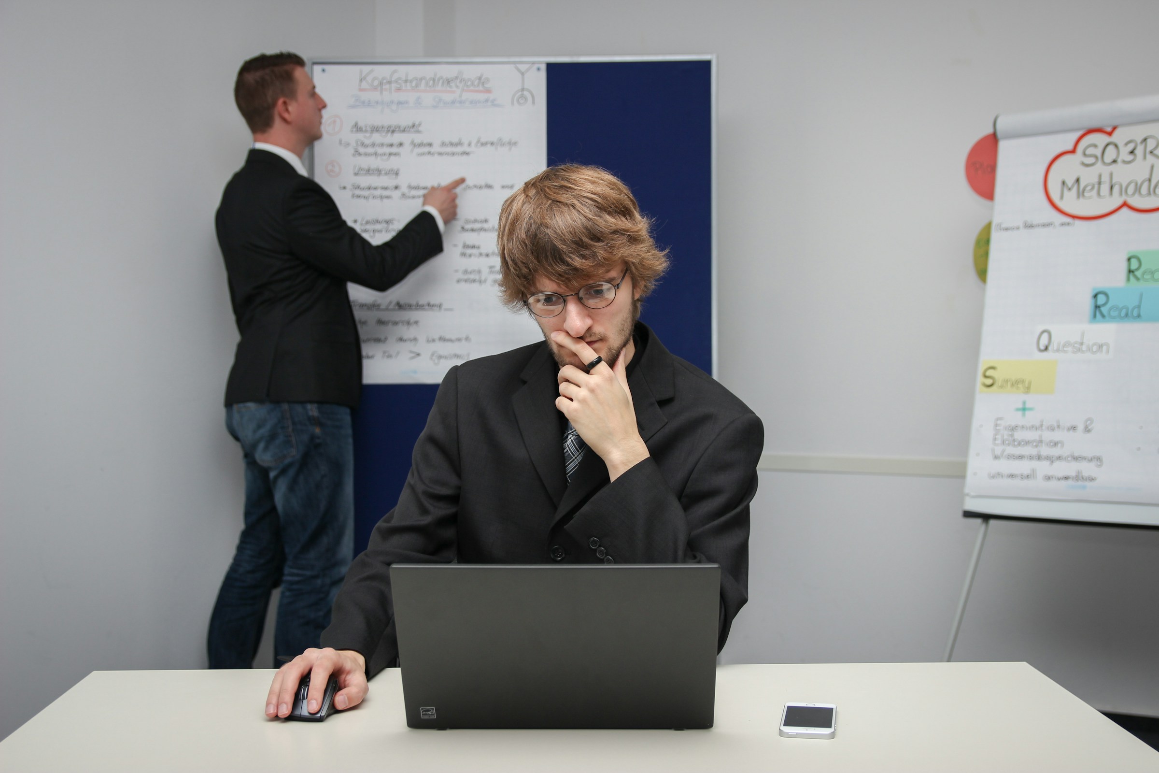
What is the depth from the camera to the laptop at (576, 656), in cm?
85.6
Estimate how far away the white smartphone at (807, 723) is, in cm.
93.8
